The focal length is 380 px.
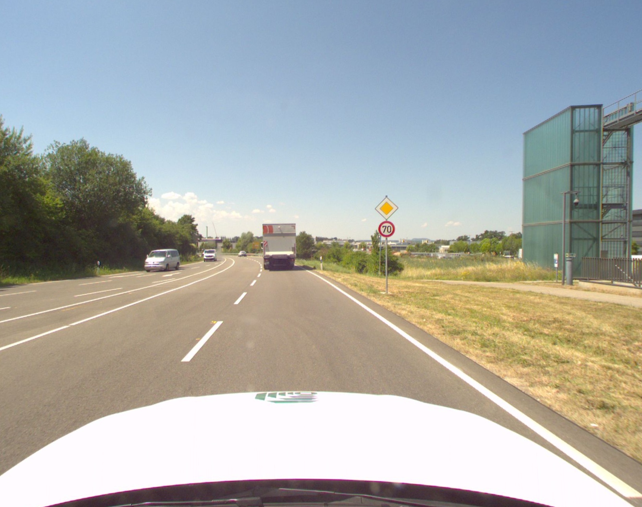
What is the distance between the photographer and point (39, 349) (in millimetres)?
5613

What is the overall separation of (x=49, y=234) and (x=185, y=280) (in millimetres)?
17274

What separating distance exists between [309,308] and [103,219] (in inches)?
1319

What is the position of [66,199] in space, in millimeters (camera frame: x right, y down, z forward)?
(-22350, -4674, 30871)

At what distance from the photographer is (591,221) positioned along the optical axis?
24.7 m

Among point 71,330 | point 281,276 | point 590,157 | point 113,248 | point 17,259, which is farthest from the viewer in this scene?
point 113,248

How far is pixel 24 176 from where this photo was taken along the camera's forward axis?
23.2 metres

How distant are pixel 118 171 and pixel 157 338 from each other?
33563 millimetres

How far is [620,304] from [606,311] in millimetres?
1580

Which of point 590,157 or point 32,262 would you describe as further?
point 32,262

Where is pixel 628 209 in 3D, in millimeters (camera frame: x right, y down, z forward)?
(17922, -2584, 24726)

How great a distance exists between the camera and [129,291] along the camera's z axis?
1457 centimetres

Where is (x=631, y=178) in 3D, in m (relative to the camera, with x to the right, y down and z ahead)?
(18.01, -4.39, 24.55)

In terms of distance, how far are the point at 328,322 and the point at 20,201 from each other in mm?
28950

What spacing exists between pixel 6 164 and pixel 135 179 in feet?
57.5

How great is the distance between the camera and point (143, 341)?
20.1 ft

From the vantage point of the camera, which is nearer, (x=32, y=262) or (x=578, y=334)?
(x=578, y=334)

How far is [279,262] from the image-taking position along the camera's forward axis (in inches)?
1147

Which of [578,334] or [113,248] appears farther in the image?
[113,248]

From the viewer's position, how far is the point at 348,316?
27.8 feet

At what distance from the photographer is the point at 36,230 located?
29690 millimetres

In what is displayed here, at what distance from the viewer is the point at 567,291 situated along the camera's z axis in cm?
1531

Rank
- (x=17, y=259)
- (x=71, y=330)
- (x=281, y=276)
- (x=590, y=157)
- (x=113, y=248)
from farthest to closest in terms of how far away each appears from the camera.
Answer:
(x=113, y=248) → (x=17, y=259) → (x=590, y=157) → (x=281, y=276) → (x=71, y=330)
